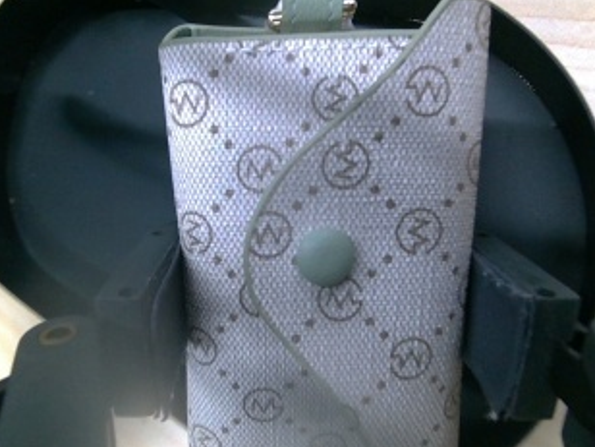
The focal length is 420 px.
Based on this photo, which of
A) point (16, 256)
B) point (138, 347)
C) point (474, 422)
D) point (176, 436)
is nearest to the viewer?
point (138, 347)

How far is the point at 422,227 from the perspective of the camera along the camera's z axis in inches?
2.98

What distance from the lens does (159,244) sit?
0.085 m

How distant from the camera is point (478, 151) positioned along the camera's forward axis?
0.077 meters

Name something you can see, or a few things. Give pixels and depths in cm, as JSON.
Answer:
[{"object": "patterned pouch", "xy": [333, 233], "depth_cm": 7.5}]

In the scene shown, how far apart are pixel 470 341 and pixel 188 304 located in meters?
0.057

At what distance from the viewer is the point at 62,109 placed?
21.9 cm

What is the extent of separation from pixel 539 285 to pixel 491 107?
70 millimetres

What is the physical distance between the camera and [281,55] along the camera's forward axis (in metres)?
0.069

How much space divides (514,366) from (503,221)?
0.061m

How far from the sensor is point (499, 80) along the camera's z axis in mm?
123

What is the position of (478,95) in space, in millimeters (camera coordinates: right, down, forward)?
(31, -22, 74)

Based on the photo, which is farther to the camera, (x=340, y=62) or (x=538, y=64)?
(x=538, y=64)

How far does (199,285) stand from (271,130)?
1.28 inches

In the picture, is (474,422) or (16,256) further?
(16,256)

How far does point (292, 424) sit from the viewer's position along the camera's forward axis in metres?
0.084

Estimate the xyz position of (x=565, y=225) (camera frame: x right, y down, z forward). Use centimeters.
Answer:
(7.3, 0.1, 11.7)

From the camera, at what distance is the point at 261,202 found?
0.244 ft
